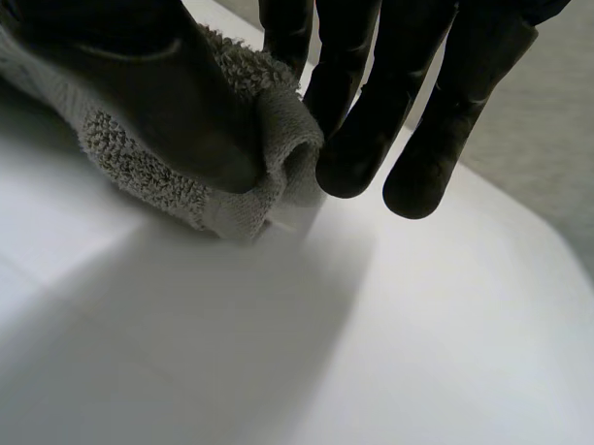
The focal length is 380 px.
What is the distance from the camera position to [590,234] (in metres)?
0.56

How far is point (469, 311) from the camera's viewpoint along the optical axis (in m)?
0.31

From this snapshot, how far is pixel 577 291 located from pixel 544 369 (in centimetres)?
20.6

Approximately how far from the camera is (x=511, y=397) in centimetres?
26.8

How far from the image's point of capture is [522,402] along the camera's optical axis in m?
0.27

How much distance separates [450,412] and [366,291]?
8.8cm

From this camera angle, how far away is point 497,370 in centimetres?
27.8

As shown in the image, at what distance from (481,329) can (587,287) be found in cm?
29.5

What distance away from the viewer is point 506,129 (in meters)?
0.54

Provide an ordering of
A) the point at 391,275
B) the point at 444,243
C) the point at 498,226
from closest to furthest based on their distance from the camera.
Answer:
1. the point at 391,275
2. the point at 444,243
3. the point at 498,226

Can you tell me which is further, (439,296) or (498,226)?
(498,226)

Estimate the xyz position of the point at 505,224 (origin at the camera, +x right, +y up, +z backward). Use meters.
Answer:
(0.265, -0.002, -0.486)

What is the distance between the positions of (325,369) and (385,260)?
11.9cm

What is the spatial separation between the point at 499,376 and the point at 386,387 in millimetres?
114

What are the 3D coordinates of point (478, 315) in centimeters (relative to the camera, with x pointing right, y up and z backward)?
(14.6, -7.5, -30.9)

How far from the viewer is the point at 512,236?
0.47 metres

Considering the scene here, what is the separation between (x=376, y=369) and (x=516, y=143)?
18.44 inches

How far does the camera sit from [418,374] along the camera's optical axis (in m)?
0.24

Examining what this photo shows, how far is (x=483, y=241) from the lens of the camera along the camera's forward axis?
423 millimetres

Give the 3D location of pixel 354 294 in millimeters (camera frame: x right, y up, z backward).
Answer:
(39, -48, -256)

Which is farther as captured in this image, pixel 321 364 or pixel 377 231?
pixel 377 231

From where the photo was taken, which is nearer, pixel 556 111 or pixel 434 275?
pixel 434 275

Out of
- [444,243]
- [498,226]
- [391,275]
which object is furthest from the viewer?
[498,226]
